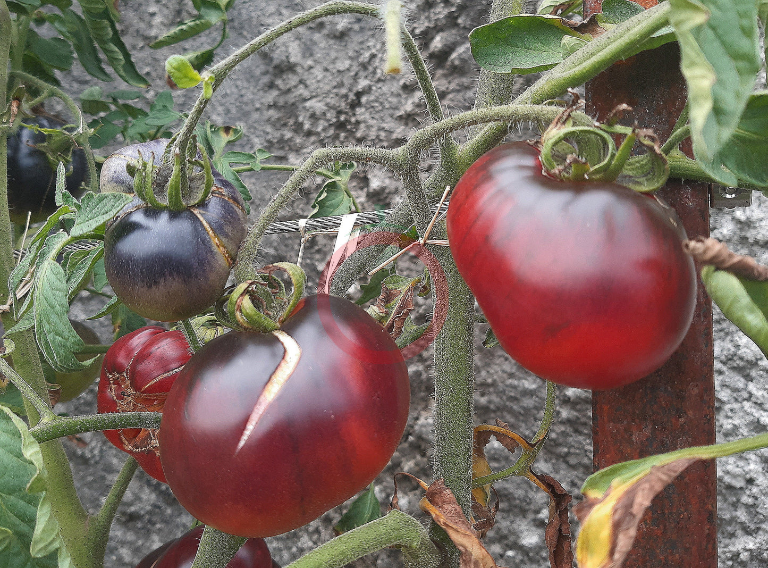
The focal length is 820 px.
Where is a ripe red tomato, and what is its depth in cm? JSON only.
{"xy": [572, 269], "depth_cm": 21.6}
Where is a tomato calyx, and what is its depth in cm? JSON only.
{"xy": [603, 152], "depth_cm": 24.3}
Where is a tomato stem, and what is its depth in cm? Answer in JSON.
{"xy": [94, 424], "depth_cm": 29.2}
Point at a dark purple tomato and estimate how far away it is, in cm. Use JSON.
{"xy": [283, 419], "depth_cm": 22.5}
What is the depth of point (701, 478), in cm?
26.8
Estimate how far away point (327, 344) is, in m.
0.235
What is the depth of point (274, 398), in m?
0.226
